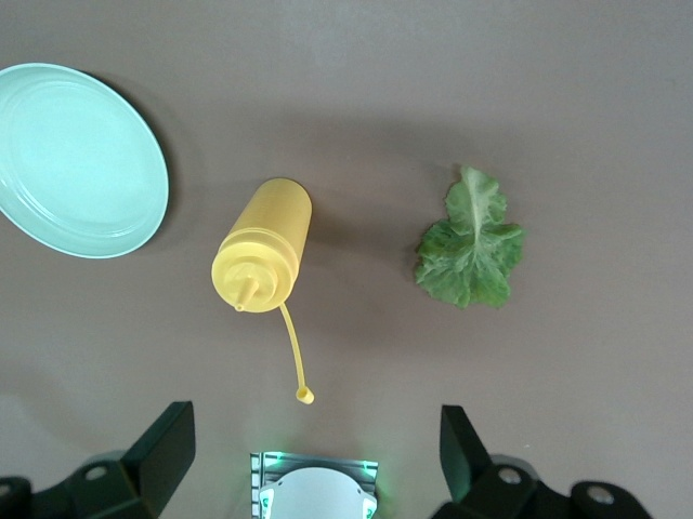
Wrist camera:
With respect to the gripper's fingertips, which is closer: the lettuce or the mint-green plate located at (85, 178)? the lettuce
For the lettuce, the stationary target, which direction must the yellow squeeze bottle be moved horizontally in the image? right
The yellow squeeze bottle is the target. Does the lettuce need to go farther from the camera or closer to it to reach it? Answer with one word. closer
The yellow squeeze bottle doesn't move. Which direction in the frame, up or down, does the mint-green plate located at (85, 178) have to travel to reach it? down
